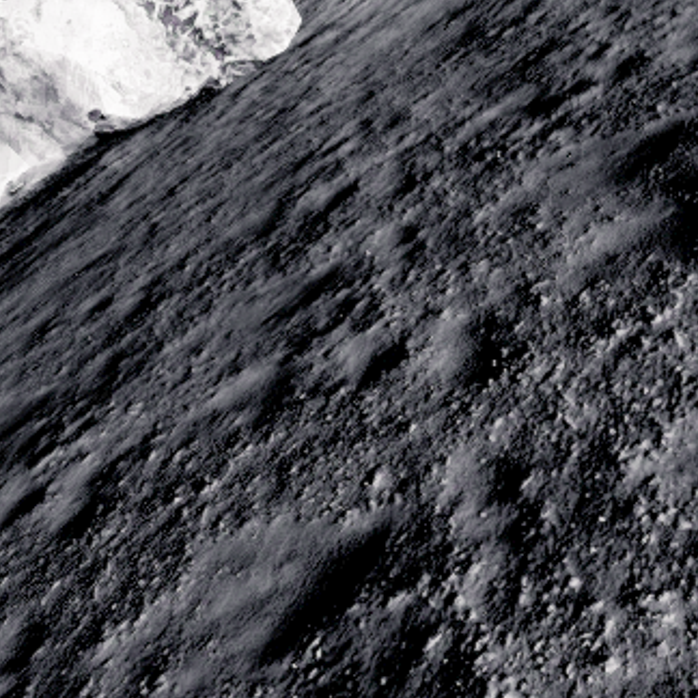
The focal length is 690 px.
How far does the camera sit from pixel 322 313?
25.4 feet

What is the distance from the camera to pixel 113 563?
5.91 meters

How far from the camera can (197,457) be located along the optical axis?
6.62 meters

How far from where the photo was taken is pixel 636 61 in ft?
31.0

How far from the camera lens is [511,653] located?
392 centimetres

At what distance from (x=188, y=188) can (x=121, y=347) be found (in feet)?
16.2

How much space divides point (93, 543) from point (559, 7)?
37.0ft

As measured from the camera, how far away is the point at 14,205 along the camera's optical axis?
58.0 ft

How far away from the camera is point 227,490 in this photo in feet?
19.9

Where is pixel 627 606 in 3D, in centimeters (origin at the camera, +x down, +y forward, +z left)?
(148, 389, -159)

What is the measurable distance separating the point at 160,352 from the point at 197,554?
12.0 feet

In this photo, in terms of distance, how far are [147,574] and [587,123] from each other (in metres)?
7.19

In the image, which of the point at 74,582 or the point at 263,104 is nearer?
the point at 74,582

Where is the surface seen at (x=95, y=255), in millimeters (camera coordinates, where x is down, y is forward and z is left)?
(-1663, 12557, 4603)

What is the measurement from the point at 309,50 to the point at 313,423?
42.3 ft

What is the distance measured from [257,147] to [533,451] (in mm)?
9812

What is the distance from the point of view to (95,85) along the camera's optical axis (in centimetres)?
1460

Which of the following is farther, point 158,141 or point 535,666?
point 158,141

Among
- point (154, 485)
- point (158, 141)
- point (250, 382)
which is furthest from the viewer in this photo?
point (158, 141)

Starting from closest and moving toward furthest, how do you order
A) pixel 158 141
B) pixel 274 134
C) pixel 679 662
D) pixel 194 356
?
pixel 679 662 < pixel 194 356 < pixel 274 134 < pixel 158 141

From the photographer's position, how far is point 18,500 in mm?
7316

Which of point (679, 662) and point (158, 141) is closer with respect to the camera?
point (679, 662)

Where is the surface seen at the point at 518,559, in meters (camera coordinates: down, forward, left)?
(1.37, 4.39, -1.09)
